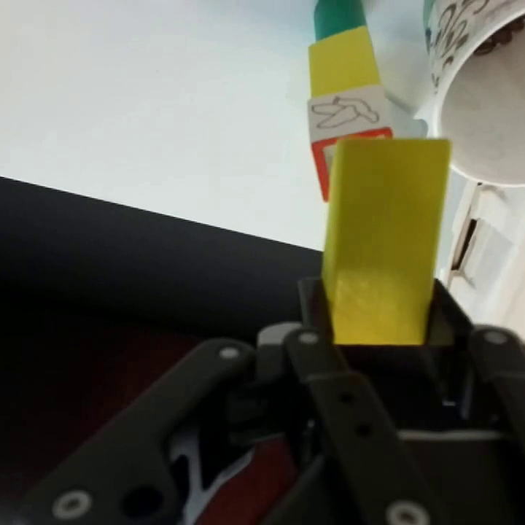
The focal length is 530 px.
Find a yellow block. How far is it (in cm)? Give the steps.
Position in the image: (388, 172)
Edge pixels: (373, 344), (393, 139)
Size in the image = √((393 − 373)² + (344 − 139)²) = 206 px
Actual size ≈ 5.8 cm
Distance = focal length × actual size / size in the image = 530 × 5.8 / 206 = 14.9 cm
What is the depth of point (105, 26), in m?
0.314
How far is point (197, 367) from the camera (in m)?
0.115
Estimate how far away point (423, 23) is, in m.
0.308
